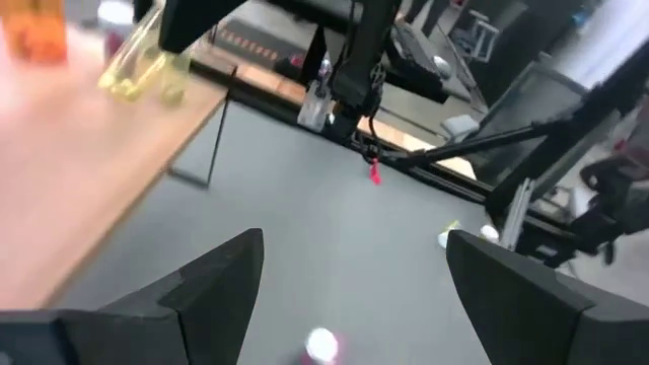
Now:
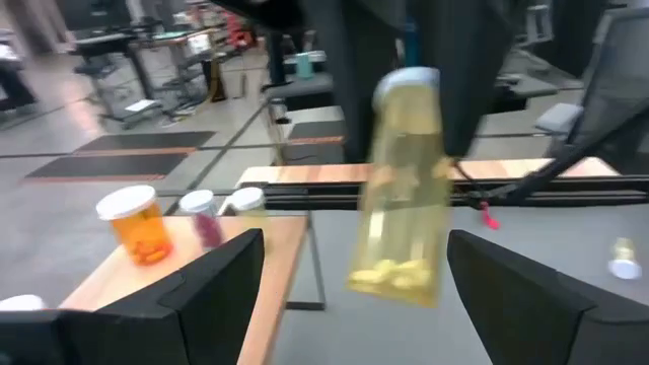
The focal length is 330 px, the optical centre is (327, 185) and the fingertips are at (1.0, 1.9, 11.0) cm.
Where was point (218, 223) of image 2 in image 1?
[133, 55]
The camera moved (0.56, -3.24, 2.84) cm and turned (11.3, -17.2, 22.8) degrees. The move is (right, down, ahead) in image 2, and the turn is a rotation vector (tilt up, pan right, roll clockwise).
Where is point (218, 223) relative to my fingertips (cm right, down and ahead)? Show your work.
Match in image 1: (133, 55)
Lens distortion: small
Corrected for the turn = (133, 55) rotated by (-11.3, 17.2, -22.8) degrees = (235, 189)
Disparity in y = 189 − 223 = -34 px
Pixels from centre = 189 − 185 = 4 px
Depth = (focal length × move down − pixels from centre × move ahead) ÷ disparity = (330 × (-3.24) − 4 × 2.84) ÷ (-34) = (-1069.2 − 11.36) ÷ (-34) = -1080.56 ÷ (-34) = 31.8 cm
Right of the camera = (x − centre x) × depth ÷ focal length = (218 − 327) × 31.8 ÷ 330 = -10.5 cm
Down from the camera = (y − centre y) × depth ÷ focal length = (223 − 185) × 31.8 ÷ 330 = 3.7 cm
Offset = (right, down, depth) − fingertips = (-10.5, 3.7, 31.8) − (1.0, 1.9, 11.0) = (-11.5, 1.8, 20.8) cm
Would closing now pinch that exact spot? no
